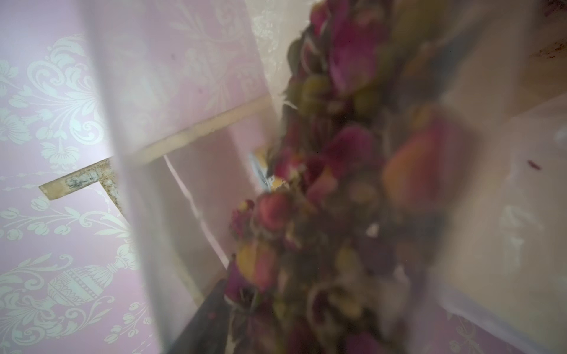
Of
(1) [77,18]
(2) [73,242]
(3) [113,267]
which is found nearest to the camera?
(1) [77,18]

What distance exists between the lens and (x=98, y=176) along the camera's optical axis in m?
0.180

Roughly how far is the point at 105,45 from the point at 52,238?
0.340m

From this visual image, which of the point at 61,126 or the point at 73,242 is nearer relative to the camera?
the point at 61,126

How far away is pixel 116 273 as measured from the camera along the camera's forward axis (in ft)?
1.384

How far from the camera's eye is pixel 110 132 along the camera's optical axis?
1.167 ft

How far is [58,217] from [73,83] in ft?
0.738

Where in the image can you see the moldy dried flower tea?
(337, 153)

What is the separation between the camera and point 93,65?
1.079 ft

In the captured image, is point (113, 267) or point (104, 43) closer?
point (104, 43)

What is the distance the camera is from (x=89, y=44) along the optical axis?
0.321 m

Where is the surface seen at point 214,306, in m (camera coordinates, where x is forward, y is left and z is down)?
(0.069, 0.023, 0.043)

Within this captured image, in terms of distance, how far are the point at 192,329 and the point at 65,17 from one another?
468 millimetres

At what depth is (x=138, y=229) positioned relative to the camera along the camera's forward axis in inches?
15.60

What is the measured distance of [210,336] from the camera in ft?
0.215

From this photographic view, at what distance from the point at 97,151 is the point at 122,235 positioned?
16.5 centimetres

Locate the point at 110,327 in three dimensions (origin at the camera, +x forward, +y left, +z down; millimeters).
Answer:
(444, 382, 321)

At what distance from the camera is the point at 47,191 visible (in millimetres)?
175
